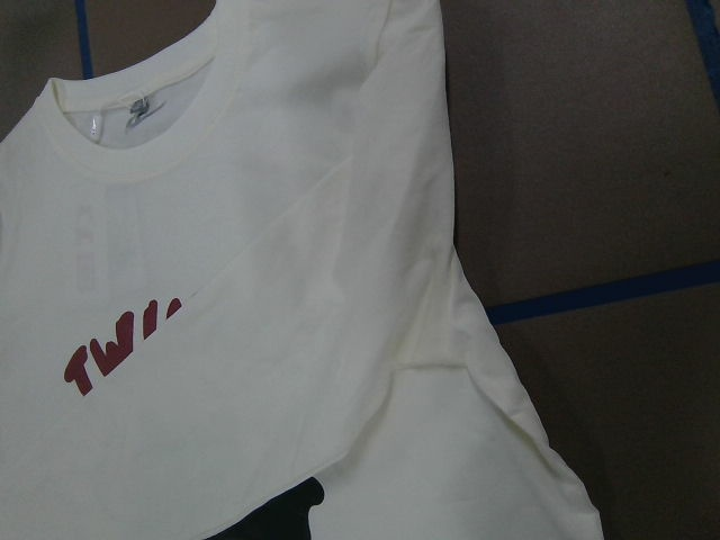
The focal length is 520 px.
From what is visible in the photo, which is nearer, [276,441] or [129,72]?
[276,441]

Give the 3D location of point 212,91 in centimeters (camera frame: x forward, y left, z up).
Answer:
(36.8, 10.6, 12.5)

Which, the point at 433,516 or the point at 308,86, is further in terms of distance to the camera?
the point at 308,86

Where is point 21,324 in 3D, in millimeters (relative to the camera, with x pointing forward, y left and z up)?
(418, 273, -45)

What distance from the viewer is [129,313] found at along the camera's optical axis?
0.378 m

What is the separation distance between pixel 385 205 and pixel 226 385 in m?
0.157

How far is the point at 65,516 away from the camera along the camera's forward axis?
1.270ft

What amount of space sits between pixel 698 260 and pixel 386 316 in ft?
0.525

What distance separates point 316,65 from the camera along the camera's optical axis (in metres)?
0.337

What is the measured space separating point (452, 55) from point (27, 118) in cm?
35.9

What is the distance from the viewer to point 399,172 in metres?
0.310

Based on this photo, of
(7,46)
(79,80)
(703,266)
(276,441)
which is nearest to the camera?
(703,266)

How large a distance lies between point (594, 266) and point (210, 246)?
241 millimetres

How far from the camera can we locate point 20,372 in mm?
414

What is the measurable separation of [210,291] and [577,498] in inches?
9.83

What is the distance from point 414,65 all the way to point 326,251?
12.4cm

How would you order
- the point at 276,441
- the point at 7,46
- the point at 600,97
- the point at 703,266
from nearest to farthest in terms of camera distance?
the point at 703,266, the point at 600,97, the point at 276,441, the point at 7,46

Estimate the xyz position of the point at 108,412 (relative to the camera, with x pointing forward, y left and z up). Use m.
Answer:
(0.377, 0.184, -0.105)

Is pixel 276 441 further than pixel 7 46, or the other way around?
pixel 7 46

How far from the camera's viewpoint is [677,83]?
25.9 centimetres

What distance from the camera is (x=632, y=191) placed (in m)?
0.264

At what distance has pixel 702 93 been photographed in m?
0.255

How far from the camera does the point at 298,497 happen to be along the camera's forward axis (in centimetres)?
31.8
